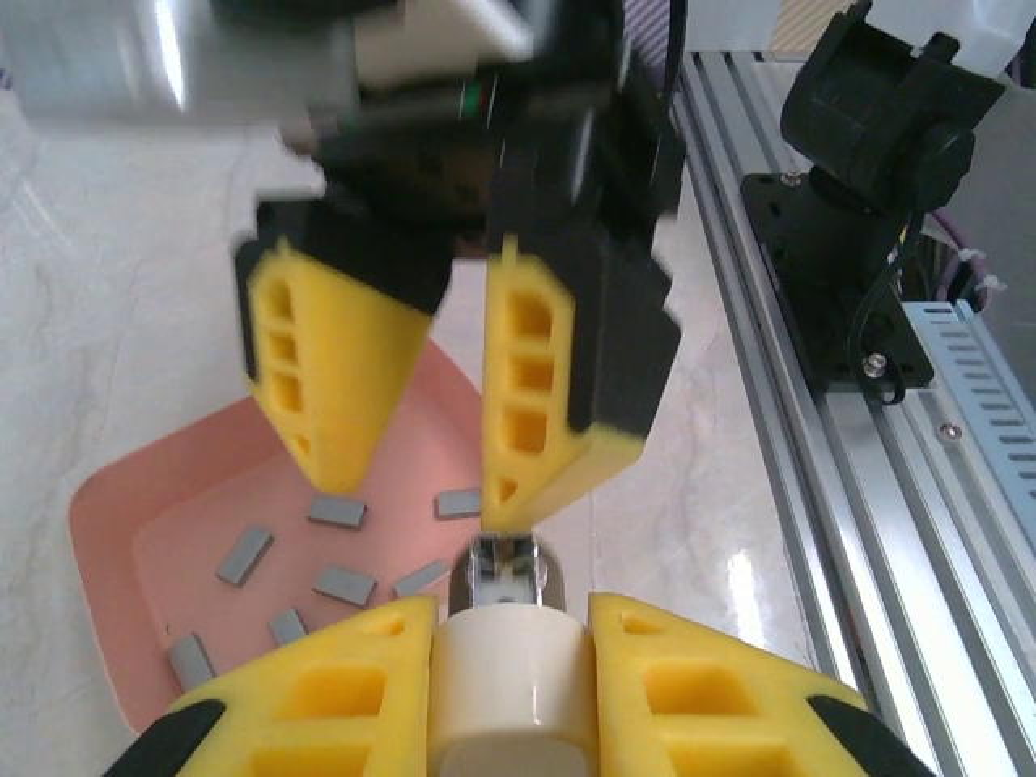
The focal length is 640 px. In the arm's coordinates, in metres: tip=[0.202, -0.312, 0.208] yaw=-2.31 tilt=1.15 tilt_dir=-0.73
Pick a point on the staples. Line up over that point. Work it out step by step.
Staples: at (335, 512)
Where the gripper would land: (514, 631)
Gap right in the image ≈ -0.090 m
Gap up in the image ≈ 0.120 m
Image right, in the arm's axes = (cos(yaw), sin(yaw)) = (cos(-2.31), sin(-2.31)) = (-0.674, -0.739)
Image up, in the arm's axes = (-sin(yaw), cos(yaw)) = (0.739, -0.674)
Move = gap right × image right + gap up × image up = -0.090 × (-0.674, -0.739) + 0.120 × (0.739, -0.674) = (0.149, -0.014) m
Goal = tip + move = (0.202, -0.312) + (0.149, -0.014) = (0.351, -0.326) m
Length of the move = √(0.149² + (-0.014)²) = 0.150 m
Lined up before moving (within 0.02 m)? 0.150 ≥ 0.02, so no
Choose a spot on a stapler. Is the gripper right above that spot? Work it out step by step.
Stapler: at (505, 570)
Where the gripper would land: (514, 631)
Gap right in the image ≈ -0.001 m
Gap up in the image ≈ 0.006 m
Image right, in the arm's axes = (cos(yaw), sin(yaw)) = (cos(-2.31), sin(-2.31)) = (-0.674, -0.739)
Image up, in the arm's axes = (-sin(yaw), cos(yaw)) = (0.739, -0.674)
Move = gap right × image right + gap up × image up = -0.001 × (-0.674, -0.739) + 0.006 × (0.739, -0.674) = (0.005, -0.003) m
Goal = tip + move = (0.202, -0.312) + (0.005, -0.003) = (0.207, -0.315) m
Length of the move = √(0.005² + (-0.003)²) = 0.006 m
Lined up (within 0.02 m)? 0.006 < 0.02, so yes
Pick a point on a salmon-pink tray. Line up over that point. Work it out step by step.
Salmon-pink tray: at (107, 507)
Where the gripper would land: (514, 631)
Gap right in the image ≈ -0.188 m
Gap up in the image ≈ 0.111 m
Image right, in the arm's axes = (cos(yaw), sin(yaw)) = (cos(-2.31), sin(-2.31)) = (-0.674, -0.739)
Image up, in the arm's axes = (-sin(yaw), cos(yaw)) = (0.739, -0.674)
Move = gap right × image right + gap up × image up = -0.188 × (-0.674, -0.739) + 0.111 × (0.739, -0.674) = (0.209, 0.064) m
Goal = tip + move = (0.202, -0.312) + (0.209, 0.064) = (0.411, -0.248) m
Length of the move = √(0.209² + 0.064²) = 0.219 m
Lined up before moving (within 0.02 m)? 0.219 ≥ 0.02, so no
